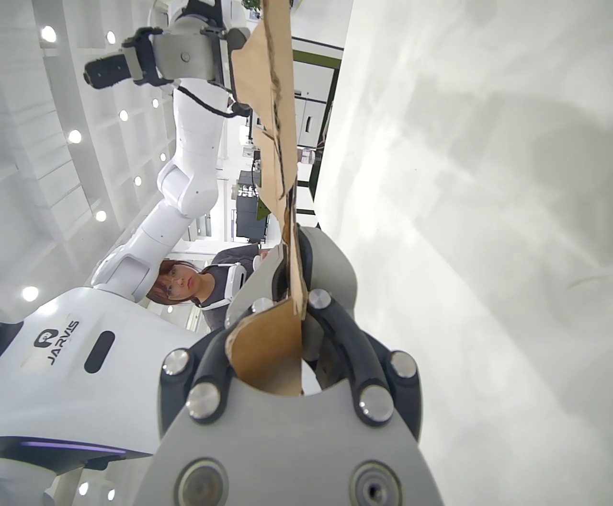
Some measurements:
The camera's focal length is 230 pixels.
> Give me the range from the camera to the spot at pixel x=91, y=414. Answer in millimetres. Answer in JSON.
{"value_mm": 292}
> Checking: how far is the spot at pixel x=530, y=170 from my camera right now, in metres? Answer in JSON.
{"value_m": 0.157}
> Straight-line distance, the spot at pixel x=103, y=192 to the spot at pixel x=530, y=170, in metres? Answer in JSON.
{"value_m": 5.928}
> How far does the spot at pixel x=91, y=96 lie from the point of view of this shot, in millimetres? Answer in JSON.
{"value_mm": 3831}
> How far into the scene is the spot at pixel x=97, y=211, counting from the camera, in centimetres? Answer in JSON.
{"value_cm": 436.3}
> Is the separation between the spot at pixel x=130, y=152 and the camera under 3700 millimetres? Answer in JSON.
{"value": false}
